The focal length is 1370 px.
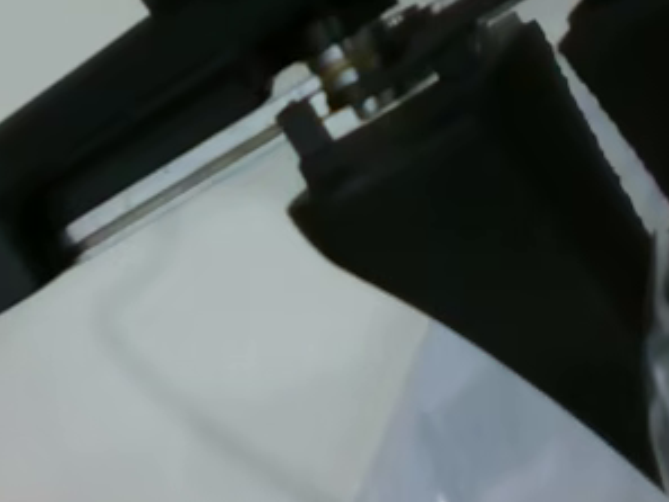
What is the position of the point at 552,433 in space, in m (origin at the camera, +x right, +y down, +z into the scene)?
(0.051, 0.043, 0.327)

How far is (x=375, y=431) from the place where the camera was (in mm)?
345

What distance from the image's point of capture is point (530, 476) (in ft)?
1.070

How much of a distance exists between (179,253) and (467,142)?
9.95 inches

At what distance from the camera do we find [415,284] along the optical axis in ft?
0.500

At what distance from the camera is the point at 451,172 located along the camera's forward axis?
5.62 inches

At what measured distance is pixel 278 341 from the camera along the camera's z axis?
0.364 meters

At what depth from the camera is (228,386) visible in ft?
1.197

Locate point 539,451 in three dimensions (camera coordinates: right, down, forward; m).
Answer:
(0.048, 0.047, 0.327)

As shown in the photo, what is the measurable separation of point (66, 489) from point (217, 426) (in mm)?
47

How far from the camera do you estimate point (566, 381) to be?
0.529 feet

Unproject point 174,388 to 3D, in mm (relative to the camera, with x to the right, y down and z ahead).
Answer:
(-43, 37, 371)

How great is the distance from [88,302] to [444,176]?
0.264 m

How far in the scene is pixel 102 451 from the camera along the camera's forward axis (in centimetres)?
37.3

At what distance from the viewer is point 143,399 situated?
0.374m
